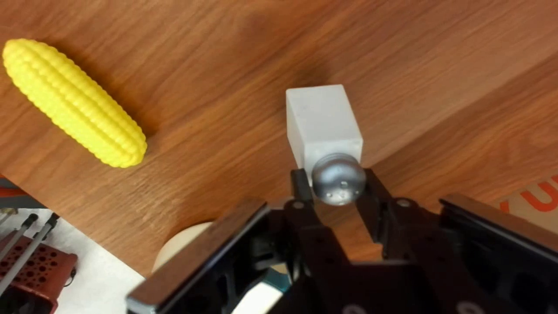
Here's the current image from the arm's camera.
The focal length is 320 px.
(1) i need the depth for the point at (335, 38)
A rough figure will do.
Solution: The depth is 19 centimetres.
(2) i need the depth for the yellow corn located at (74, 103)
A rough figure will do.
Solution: The depth is 19 centimetres.
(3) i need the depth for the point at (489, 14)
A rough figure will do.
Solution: The depth is 19 centimetres.
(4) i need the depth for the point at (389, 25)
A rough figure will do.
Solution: The depth is 19 centimetres.
